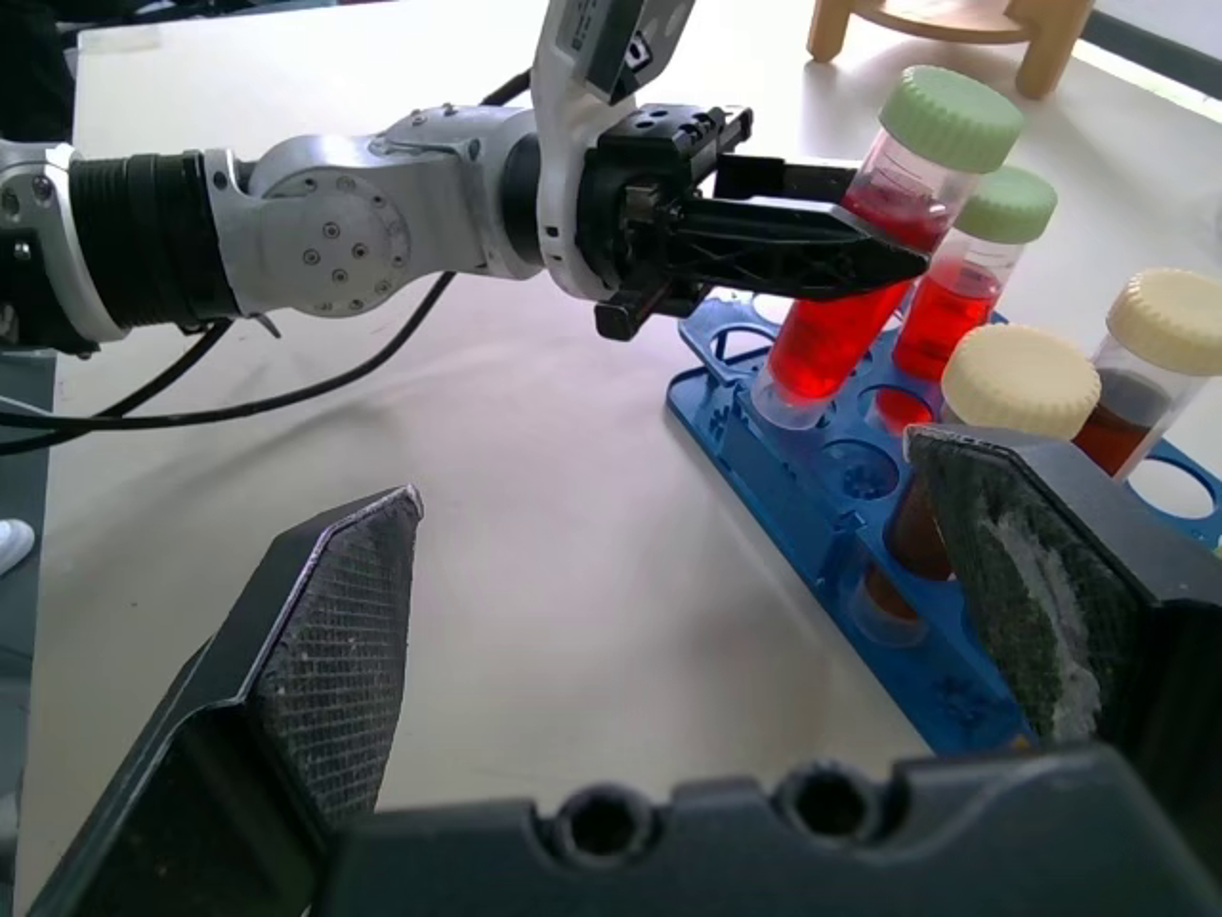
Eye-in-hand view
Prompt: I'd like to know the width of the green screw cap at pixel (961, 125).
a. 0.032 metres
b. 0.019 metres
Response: a

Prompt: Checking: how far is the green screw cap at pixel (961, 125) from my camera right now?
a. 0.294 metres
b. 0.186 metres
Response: b

